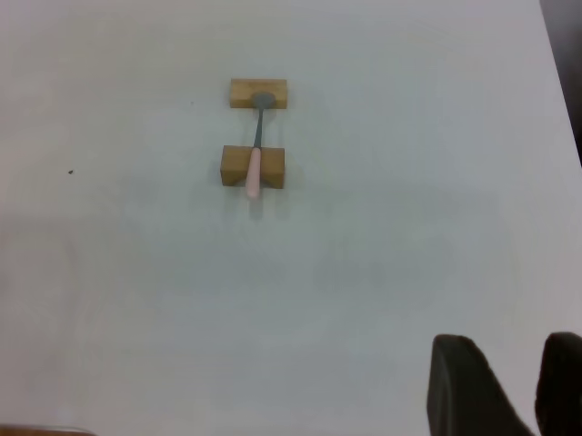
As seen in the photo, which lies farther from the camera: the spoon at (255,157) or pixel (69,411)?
The spoon at (255,157) lies farther out.
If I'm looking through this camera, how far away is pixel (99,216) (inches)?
Its depth is about 21.2 in.
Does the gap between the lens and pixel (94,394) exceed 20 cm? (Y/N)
Y.
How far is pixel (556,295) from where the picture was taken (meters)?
Its depth is about 0.507 m.
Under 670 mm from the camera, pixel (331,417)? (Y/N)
Y.
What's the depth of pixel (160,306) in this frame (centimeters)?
That's 49.2 cm.
